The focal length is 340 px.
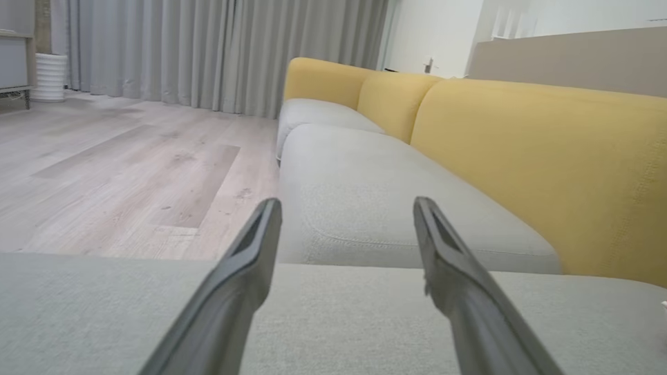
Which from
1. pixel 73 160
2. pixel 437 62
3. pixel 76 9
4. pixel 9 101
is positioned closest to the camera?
pixel 73 160

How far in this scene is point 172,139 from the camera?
7.252ft

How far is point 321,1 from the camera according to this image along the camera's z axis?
10.955 feet

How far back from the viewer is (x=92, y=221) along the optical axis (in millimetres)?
1114

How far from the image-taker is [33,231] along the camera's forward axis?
1.002 meters

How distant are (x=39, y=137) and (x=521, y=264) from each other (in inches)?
90.46

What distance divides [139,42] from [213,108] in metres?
0.890

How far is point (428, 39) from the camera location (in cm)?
233.2

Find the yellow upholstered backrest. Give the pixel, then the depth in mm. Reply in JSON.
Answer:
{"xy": [580, 167], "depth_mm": 710}

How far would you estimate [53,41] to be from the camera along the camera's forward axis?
276.3 cm

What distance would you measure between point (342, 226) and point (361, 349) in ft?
1.074

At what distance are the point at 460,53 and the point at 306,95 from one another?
1.292 meters

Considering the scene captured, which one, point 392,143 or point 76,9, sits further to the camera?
point 76,9

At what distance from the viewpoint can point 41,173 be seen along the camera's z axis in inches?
54.60

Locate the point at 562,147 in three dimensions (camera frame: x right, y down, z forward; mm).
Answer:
(538, -94, 764)

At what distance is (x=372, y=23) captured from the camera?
348.3cm

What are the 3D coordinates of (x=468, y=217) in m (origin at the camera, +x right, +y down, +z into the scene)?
(0.281, 0.062, 0.696)

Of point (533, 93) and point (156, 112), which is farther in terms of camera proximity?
point (156, 112)
